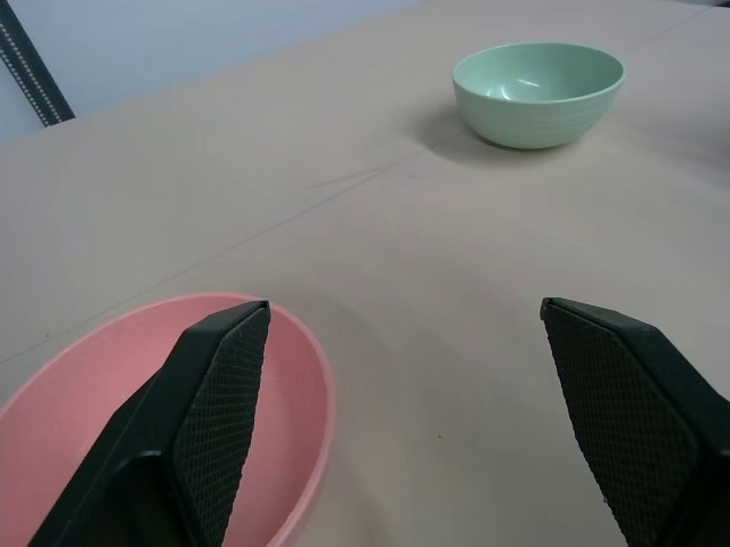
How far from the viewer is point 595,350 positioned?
80 mm

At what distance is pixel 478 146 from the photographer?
0.370 metres

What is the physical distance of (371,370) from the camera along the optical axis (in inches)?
8.70

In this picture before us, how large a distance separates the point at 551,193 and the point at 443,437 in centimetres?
19.5

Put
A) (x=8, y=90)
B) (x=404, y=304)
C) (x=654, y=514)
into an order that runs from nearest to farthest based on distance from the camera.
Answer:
(x=654, y=514) → (x=404, y=304) → (x=8, y=90)

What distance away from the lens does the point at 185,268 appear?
0.305 meters

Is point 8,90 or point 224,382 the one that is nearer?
point 224,382

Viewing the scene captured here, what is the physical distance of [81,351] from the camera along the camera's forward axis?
0.687ft

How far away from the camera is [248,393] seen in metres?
0.088

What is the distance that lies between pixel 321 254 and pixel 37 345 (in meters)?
0.180

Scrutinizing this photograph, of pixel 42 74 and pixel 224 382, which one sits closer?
pixel 224 382

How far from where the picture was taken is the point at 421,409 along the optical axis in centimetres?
20.3

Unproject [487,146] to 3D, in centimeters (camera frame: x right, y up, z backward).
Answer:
(10.0, 10.6, -36.8)

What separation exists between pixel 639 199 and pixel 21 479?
35.9 centimetres

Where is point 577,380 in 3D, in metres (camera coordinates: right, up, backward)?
(0.041, -0.020, -0.087)

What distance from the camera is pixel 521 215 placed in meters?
0.295

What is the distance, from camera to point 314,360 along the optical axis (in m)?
0.196

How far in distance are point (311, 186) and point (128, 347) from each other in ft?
0.619

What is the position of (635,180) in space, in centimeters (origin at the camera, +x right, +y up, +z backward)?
(18.5, 6.5, -30.5)

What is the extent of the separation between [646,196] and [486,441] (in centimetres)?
20.8

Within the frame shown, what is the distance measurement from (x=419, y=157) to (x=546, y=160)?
9.9cm

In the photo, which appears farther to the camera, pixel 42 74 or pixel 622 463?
pixel 42 74

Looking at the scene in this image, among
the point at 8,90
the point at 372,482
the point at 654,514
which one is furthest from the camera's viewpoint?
the point at 8,90
